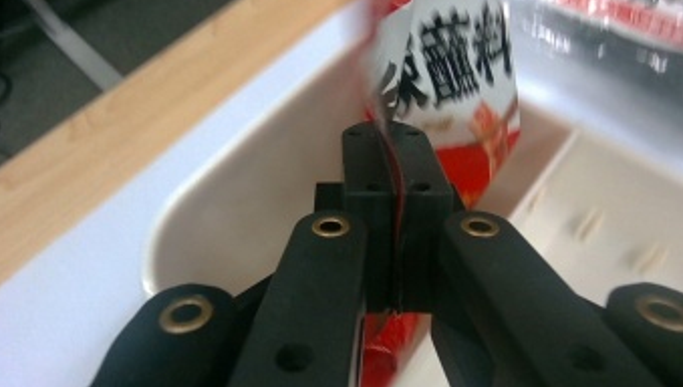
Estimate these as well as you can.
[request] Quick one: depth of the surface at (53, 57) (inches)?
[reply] 54.4
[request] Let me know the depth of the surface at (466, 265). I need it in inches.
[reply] 2.6
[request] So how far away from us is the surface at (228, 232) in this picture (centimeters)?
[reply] 12.8
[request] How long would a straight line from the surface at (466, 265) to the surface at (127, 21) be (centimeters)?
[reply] 161.4
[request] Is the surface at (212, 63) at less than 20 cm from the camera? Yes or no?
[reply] no
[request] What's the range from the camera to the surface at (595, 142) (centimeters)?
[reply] 16.5
